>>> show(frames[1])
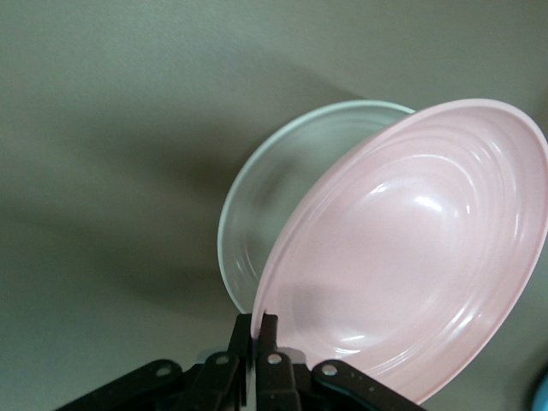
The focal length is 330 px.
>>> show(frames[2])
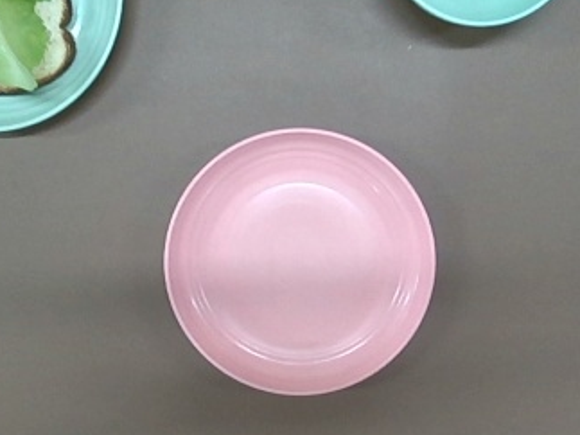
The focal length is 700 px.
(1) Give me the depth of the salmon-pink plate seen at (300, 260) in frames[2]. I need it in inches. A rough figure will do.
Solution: 21
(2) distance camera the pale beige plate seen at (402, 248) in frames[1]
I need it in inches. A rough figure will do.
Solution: 7
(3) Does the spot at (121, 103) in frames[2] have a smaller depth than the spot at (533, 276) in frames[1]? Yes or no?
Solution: No.
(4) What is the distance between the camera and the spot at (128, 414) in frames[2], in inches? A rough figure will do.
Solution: 21
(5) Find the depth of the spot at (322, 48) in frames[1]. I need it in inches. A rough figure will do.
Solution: 8
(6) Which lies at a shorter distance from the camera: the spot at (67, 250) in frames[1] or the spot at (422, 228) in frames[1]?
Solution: spot at (422, 228) in frames[1]
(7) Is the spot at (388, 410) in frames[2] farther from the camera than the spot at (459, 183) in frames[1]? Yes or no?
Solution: Yes.
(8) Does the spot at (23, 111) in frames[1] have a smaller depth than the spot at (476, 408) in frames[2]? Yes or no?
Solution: Yes.
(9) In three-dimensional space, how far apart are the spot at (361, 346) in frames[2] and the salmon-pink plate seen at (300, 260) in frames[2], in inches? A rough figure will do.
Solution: 3
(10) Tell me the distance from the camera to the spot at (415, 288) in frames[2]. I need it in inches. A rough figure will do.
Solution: 20
